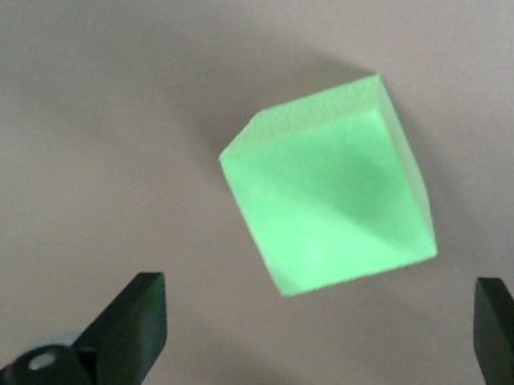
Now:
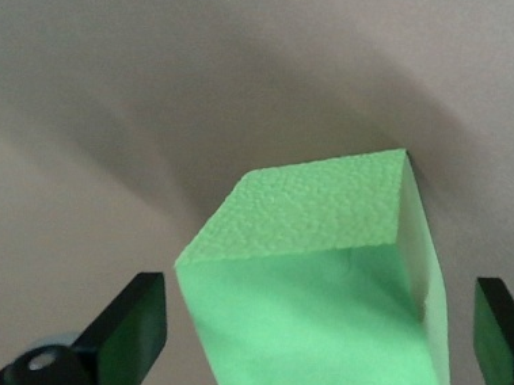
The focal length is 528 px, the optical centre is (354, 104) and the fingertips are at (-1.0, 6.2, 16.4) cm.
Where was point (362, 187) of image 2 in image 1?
[349, 98]
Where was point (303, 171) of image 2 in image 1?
[302, 101]
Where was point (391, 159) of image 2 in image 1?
[368, 80]
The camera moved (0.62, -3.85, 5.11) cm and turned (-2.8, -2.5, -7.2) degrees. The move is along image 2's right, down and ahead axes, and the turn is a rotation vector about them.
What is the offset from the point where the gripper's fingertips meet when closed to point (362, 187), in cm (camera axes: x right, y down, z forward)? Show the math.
Match in image 1: (349, 98)
Lens distortion: small
With the camera's turn undone = (349, 98) rotated by (2.8, 2.5, 7.2) degrees = (374, 73)
Shift in y = 73 - 187 = -114 px
Pixels from centre = 73 - 104 = -31 px
Depth = (focal length × move down - pixels from centre × move ahead) / shift = (528 × (-3.85) - (-31) × 5.11) / (-114) = (-2032.8 - (-158.41)) / (-114) = -1874.39 / (-114) = 16.4 cm
Right of the camera = (x - centre x) × depth / focal length = (362 - 354) × 16.4 / 528 = 0.2 cm
Down from the camera = (y - centre y) × depth / focal length = (187 - 104) × 16.4 / 528 = 2.6 cm
From the fingertips = (right, down, depth) - fingertips = (0.2, 2.6, 16.4) - (-1.0, 6.2, 16.4) = (1.2, -3.6, 0.0) cm
Between the fingers? no
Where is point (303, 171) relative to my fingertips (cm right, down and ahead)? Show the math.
Match in image 1: (302, 101)
Lens distortion: small
With the camera's turn undone = (302, 101) rotated by (2.8, 2.5, 7.2) degrees = (327, 70)
Shift in y = 70 - 171 = -101 px
Pixels from centre = 70 - 104 = -34 px
Depth = (focal length × move down - pixels from centre × move ahead) / shift = (528 × (-3.85) - (-34) × 5.11) / (-101) = (-2032.8 - (-173.74)) / (-101) = -1859.06 / (-101) = 18.4 cm
Right of the camera = (x - centre x) × depth / focal length = (303 - 354) × 18.4 / 528 = -1.8 cm
Down from the camera = (y - centre y) × depth / focal length = (171 - 104) × 18.4 / 528 = 2.3 cm
From the fingertips = (right, down, depth) - fingertips = (-1.8, 2.3, 18.4) - (-1.0, 6.2, 16.4) = (-0.8, -3.9, 2.0) cm
Between the fingers? no
